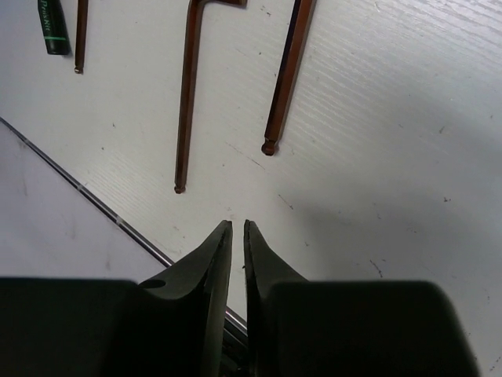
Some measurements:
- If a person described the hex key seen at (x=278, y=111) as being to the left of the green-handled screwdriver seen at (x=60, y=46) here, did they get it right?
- no
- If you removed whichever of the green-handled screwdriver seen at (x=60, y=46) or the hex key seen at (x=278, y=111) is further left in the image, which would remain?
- the hex key
